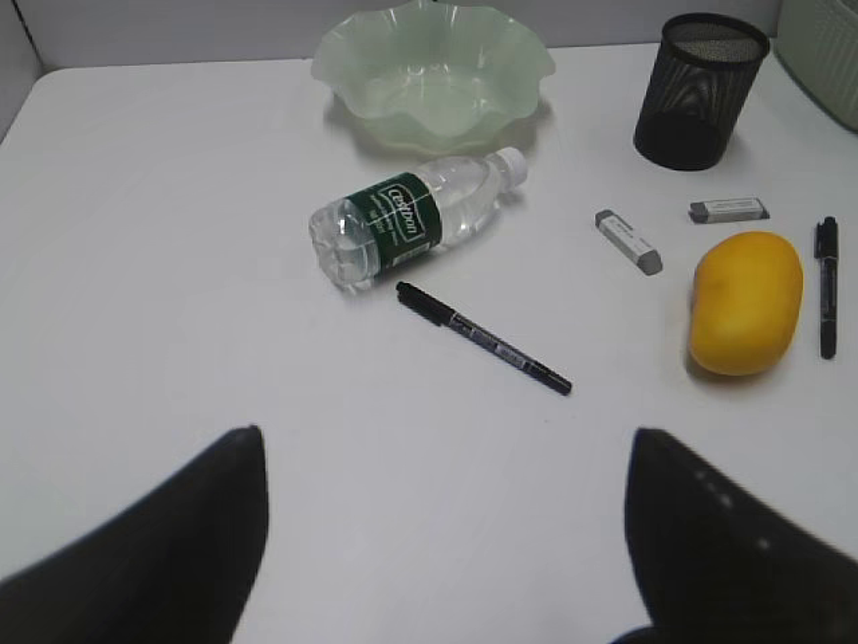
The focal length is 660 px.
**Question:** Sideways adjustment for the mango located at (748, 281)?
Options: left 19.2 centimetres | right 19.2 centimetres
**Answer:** right 19.2 centimetres

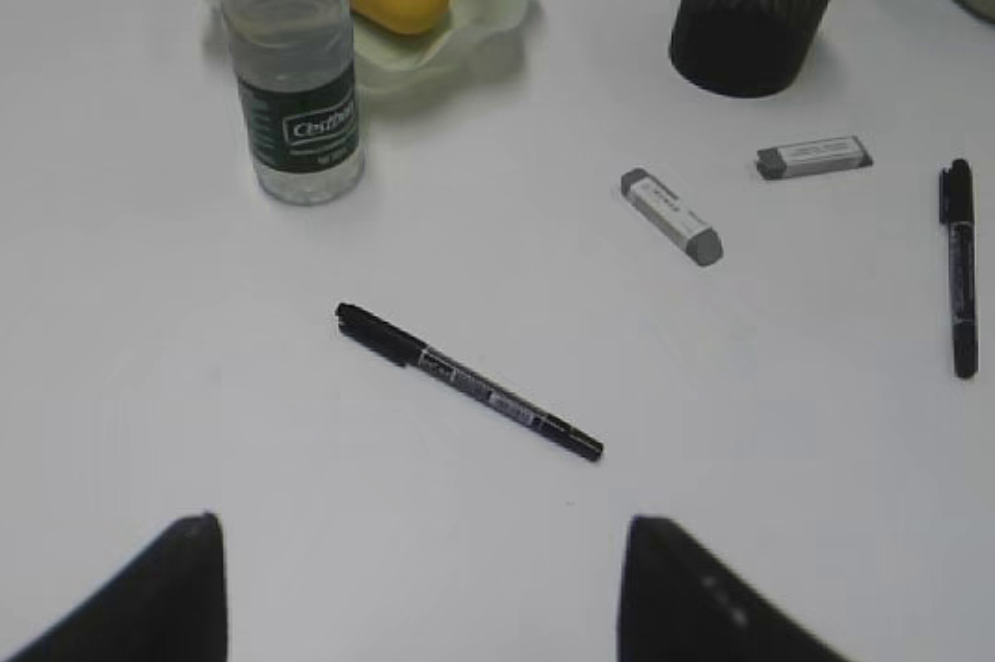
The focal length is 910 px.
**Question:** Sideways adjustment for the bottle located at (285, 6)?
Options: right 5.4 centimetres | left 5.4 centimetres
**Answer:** left 5.4 centimetres

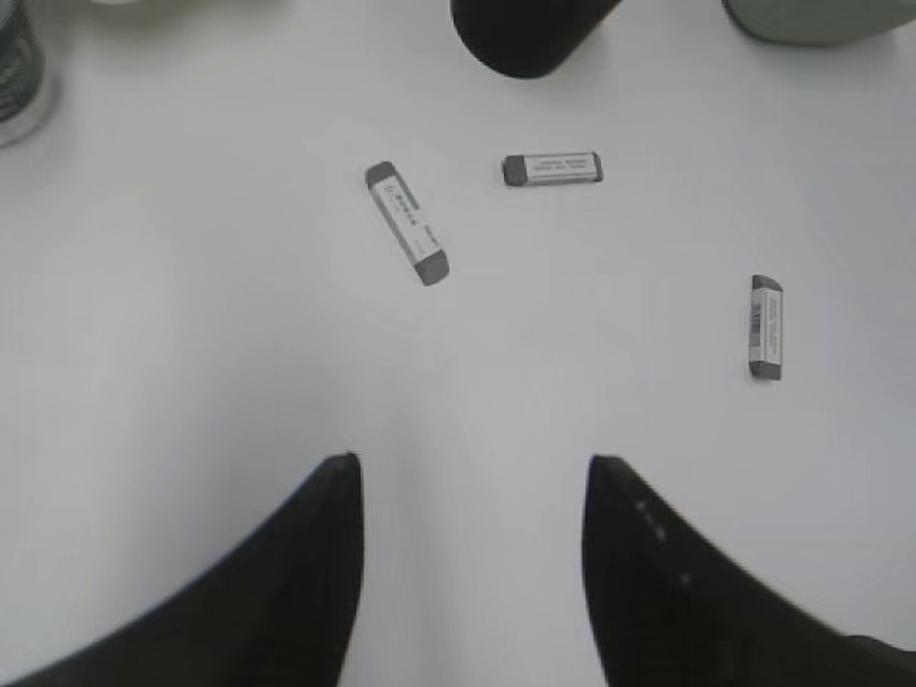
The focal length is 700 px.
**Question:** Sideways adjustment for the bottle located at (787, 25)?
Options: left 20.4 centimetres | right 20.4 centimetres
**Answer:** right 20.4 centimetres

